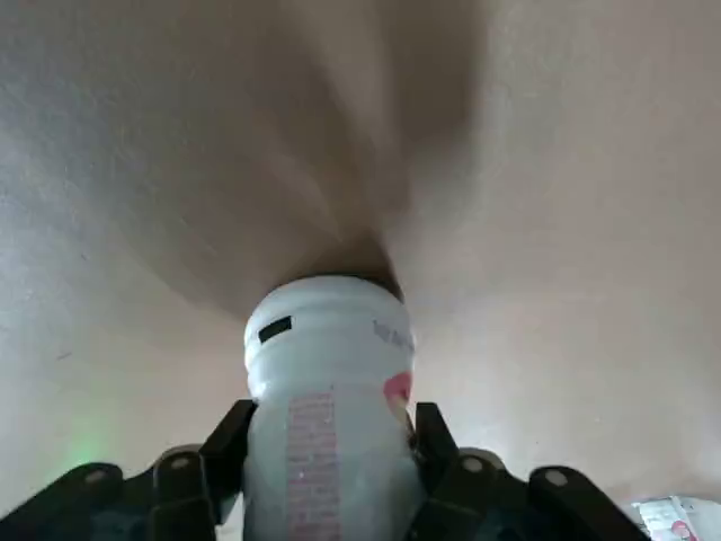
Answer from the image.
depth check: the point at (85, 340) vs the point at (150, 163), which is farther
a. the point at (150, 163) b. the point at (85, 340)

b. the point at (85, 340)

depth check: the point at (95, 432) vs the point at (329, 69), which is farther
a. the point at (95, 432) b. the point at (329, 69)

a. the point at (95, 432)

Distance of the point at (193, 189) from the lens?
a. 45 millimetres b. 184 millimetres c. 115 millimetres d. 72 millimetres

c. 115 millimetres

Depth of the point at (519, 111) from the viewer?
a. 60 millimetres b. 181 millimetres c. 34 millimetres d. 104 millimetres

d. 104 millimetres

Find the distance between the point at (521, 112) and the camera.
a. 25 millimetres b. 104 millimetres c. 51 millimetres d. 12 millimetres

b. 104 millimetres

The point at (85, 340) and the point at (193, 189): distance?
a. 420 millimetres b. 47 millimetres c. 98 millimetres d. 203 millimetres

c. 98 millimetres

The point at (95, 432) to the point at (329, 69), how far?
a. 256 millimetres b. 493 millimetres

a. 256 millimetres

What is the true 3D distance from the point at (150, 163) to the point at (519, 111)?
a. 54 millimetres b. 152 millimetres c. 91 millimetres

c. 91 millimetres

